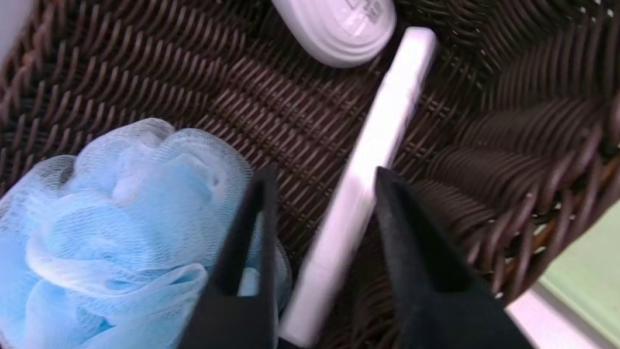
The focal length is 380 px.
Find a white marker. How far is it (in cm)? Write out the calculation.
Location: (363, 173)
Opposite edges: (293, 342), (428, 28)
Size in pixels = √((428 - 293)² + (342 - 28)²) = 342 px
Actual size ≈ 15.9 cm
Depth = focal length × actual size / size in pixels = 380 × 15.9 / 342 = 17.7 cm
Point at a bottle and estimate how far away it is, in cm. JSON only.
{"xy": [334, 14], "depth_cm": 15.7}
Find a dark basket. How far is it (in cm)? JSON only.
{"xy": [538, 156], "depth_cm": 11.3}
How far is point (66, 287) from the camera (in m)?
0.128
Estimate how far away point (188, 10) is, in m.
0.190
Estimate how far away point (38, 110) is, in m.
0.173
